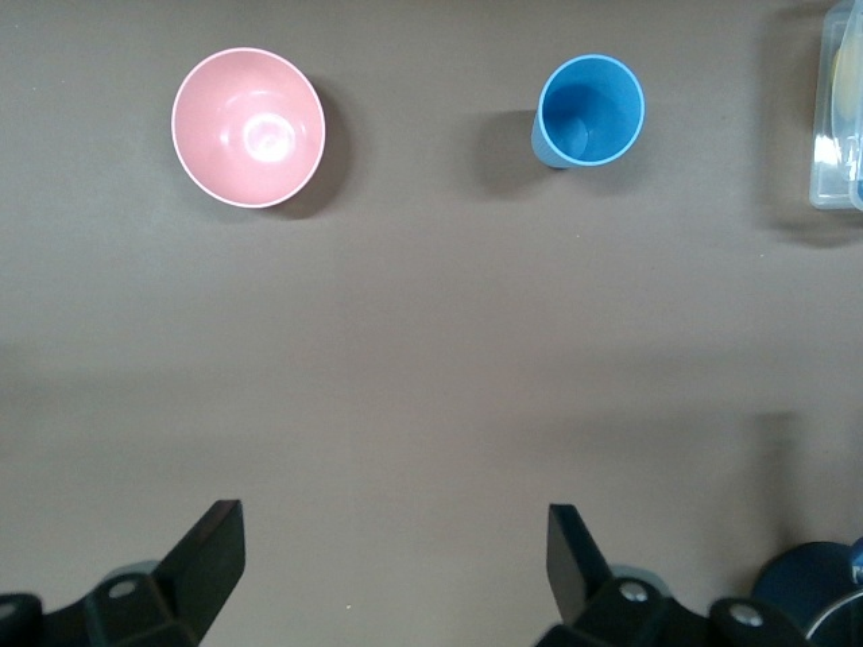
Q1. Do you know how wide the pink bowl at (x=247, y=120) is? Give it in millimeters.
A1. 133

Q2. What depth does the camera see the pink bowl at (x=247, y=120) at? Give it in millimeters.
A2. 498

